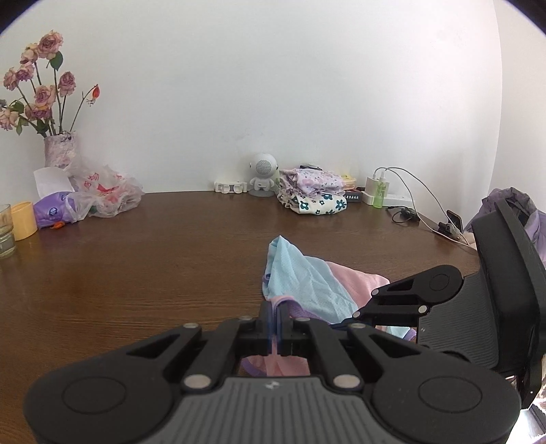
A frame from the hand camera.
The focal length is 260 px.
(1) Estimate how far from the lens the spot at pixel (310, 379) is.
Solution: 6.1 cm
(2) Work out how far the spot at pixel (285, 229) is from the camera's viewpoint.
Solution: 56.5 cm
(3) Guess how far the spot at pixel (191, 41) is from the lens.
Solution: 56.1 cm
